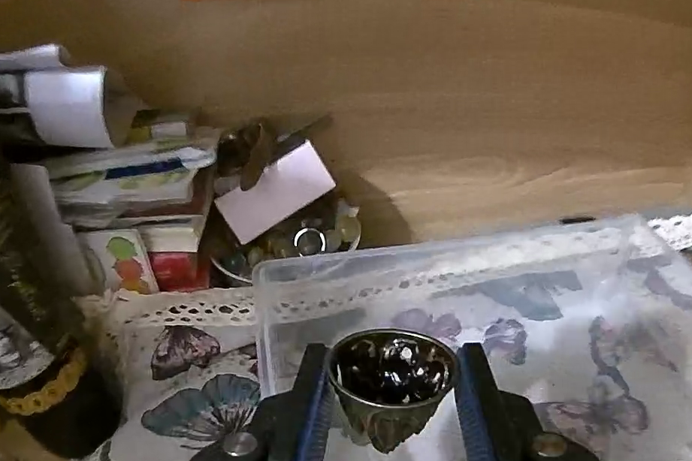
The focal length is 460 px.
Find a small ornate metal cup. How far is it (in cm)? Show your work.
Location: (393, 387)
Endpoints: (339, 409), (453, 352)
Size in the image = √((453 − 339)² + (409 − 352)²) = 127 px
Actual size ≈ 3.3 cm
Distance = focal length × actual size ÷ size in the image = 460 × 3.3 ÷ 127 = 12.0 cm
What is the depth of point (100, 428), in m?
0.21
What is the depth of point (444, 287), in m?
0.34
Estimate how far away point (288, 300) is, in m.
0.28
